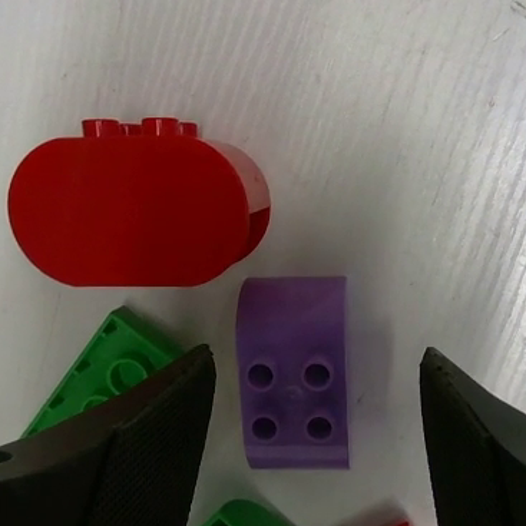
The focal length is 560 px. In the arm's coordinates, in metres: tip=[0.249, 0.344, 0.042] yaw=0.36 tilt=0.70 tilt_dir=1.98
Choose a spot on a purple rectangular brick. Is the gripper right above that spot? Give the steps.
Purple rectangular brick: pixel (288, 317)
Going straight down, the gripper lands at: (316, 353)
Error right in the image: about -0.008 m
Error up in the image: about 0.009 m
Image right, in the arm's axes = (cos(yaw), sin(yaw)) = (cos(0.36), sin(0.36)) = (0.936, 0.352)
Image up, in the arm's axes = (-sin(yaw), cos(yaw)) = (-0.352, 0.936)
Move = error right * image right + error up * image up = -0.008 * (0.936, 0.352) + 0.009 * (-0.352, 0.936) = (-0.011, 0.006) m
Target = tip + move = (0.249, 0.344) + (-0.011, 0.006) = (0.238, 0.350) m
Distance to move = sqrt((-0.011)^2 + 0.006^2) = 0.013 m
Lined up (within 0.02 m)? 0.013 < 0.02, so yes
